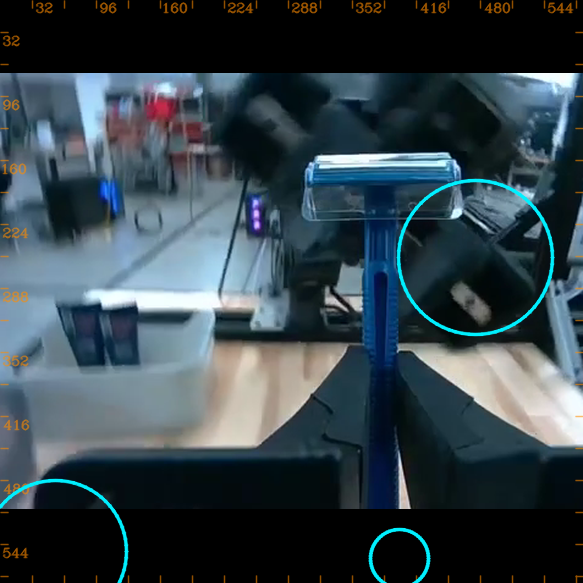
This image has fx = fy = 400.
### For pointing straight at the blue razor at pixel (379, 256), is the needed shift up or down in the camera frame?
up

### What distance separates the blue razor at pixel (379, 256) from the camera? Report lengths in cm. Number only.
10

